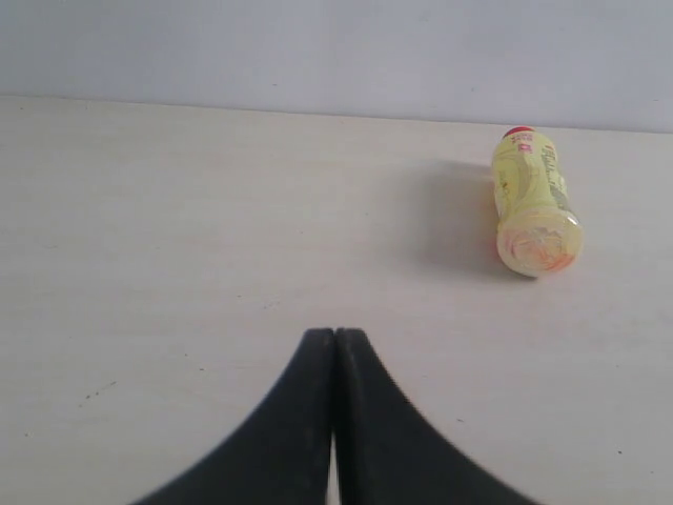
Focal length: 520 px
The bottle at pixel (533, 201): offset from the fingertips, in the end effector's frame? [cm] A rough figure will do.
15 cm right, then 5 cm down, then 27 cm forward
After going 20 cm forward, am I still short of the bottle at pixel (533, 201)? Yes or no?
Yes
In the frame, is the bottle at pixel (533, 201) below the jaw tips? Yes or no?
No
